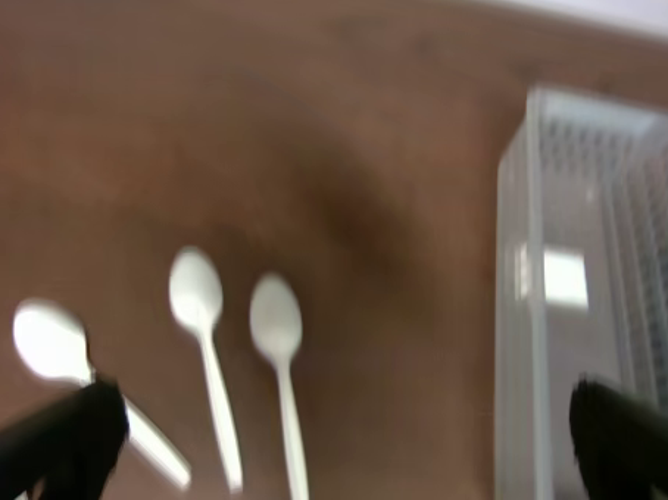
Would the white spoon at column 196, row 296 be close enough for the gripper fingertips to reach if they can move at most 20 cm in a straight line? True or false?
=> False
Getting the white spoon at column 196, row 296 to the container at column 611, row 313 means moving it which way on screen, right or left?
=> right
